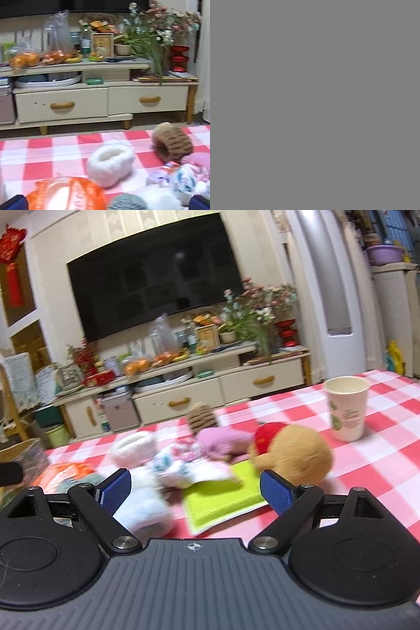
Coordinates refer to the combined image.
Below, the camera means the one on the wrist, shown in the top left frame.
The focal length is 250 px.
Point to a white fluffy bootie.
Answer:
(109,162)

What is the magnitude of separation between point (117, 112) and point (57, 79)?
0.408 meters

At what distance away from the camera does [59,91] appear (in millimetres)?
1398

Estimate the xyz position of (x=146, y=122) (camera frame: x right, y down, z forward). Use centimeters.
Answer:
(27.7, 11.4, 161.7)

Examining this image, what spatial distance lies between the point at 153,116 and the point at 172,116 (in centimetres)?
14.0

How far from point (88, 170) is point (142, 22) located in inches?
55.88

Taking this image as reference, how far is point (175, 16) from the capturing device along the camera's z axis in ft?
5.235

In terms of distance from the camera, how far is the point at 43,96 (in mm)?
1387

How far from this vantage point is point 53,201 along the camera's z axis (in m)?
0.232

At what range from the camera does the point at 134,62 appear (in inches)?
58.56

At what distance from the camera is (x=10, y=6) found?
1437mm

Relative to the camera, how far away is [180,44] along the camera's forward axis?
1729 millimetres

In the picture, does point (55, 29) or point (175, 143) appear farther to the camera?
point (55, 29)

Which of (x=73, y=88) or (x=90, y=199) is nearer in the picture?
(x=90, y=199)

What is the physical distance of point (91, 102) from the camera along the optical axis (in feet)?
4.774

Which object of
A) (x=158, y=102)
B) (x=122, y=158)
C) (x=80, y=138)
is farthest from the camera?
(x=158, y=102)

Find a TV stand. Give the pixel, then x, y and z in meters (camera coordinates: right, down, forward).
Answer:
(61,102), at (-0.248, -0.014, 1.418)

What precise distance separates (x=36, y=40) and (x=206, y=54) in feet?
3.662

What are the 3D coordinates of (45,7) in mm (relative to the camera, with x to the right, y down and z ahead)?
(-379, -640, 1484)
